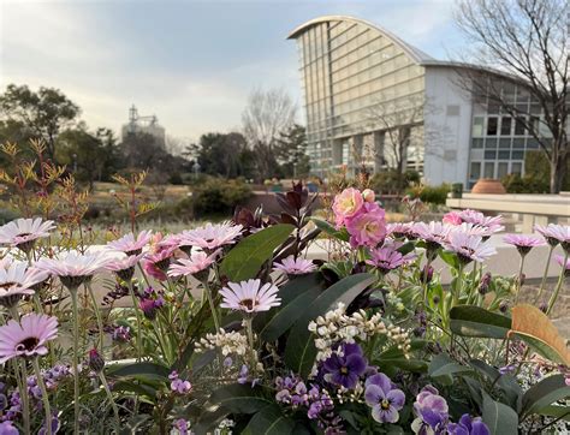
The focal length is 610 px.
How much distance separates the camera from the small white flower cluster near (352,331)? I need it in centimetres.
Roughly 66.1 cm.
How much distance separates the camera from the flower stem near (138,321)? I need it in centimetres.
Roughly 72.0 cm.
How much distance separates the camera from the green leaf near (316,309)? I need it in centimetres.
Roughly 69.2 cm.
How much distance separates the camera from the spot at pixel (255,255)? I need it in centimetres.
Roughly 70.7 cm.
How much distance separates the camera from the spot at pixel (361,221)? I need it in centimetres.
Roughly 71.9 cm.
How much distance separates the camera from the spot at pixel (15,341)? I need it in centimetres.
Roughly 64.8 cm.
How far is the spot at pixel (295,202) from me, looking through this camera? I need it in centimetres.
Somewhere near 75.4 cm.
How far does the green leaf near (316,309) sit from the small white flower cluster near (352,331)? I need it in centimetres.
Around 5.2 cm, point to point.
